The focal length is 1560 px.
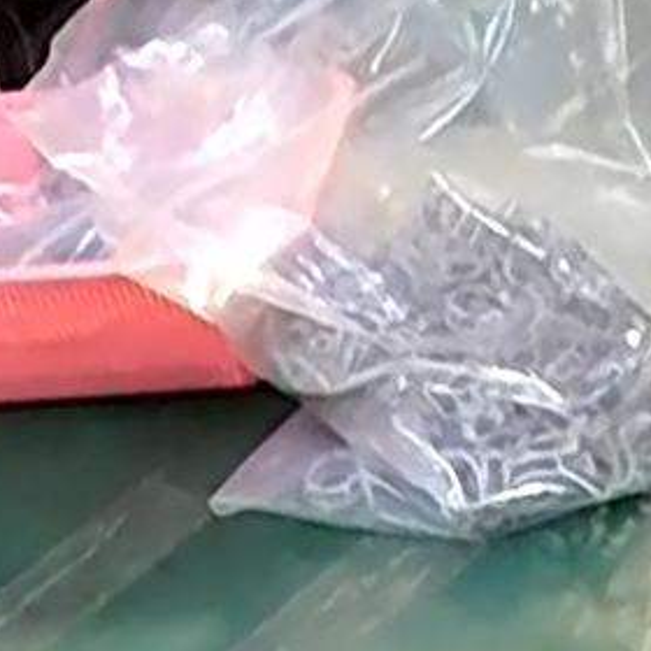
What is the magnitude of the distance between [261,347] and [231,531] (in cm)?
7.1

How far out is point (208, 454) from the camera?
635 millimetres

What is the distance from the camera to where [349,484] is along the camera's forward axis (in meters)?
0.582

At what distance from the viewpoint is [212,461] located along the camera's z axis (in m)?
0.627

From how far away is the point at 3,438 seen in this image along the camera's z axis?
0.679 meters

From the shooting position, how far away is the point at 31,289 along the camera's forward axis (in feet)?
2.133

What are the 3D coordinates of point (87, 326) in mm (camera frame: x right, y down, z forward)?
(-99, 1, 655)

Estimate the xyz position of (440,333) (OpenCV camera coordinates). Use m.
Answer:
(0.043, 0.003, 0.582)

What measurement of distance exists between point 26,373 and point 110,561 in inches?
4.69

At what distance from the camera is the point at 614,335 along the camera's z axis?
55.6 cm

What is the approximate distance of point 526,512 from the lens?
55.3cm

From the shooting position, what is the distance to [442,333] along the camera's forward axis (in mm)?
582

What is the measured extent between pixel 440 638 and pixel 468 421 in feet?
0.275

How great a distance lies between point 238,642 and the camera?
0.529 meters

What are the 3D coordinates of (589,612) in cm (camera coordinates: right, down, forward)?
(8.9, 9.6, 51.5)

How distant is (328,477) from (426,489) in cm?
5.2

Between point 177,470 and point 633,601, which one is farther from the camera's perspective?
point 177,470

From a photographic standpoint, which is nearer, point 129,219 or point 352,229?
point 129,219

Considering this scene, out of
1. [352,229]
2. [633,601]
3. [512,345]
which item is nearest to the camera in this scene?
[633,601]

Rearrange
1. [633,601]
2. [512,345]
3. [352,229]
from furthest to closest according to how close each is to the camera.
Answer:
[352,229]
[512,345]
[633,601]

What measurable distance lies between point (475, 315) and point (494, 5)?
0.123 meters

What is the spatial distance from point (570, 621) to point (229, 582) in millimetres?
127

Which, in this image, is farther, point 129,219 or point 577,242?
point 577,242
